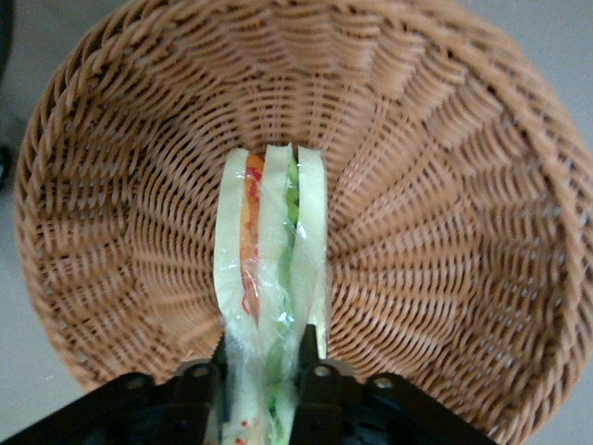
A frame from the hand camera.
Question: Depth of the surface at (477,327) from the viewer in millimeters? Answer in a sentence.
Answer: In this image, the depth of the surface at (477,327) is roughly 205 mm.

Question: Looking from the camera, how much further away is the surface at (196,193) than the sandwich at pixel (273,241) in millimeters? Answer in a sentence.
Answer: The difference in camera distance, the surface at (196,193) minus the sandwich at pixel (273,241), is 62 mm.

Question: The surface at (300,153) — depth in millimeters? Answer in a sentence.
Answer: From the look of it, the surface at (300,153) is 174 mm from the camera.

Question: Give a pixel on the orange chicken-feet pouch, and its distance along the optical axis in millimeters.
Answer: I don't see the orange chicken-feet pouch anywhere in the frame.

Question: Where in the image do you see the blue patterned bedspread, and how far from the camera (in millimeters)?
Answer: This photo doesn't show any blue patterned bedspread.

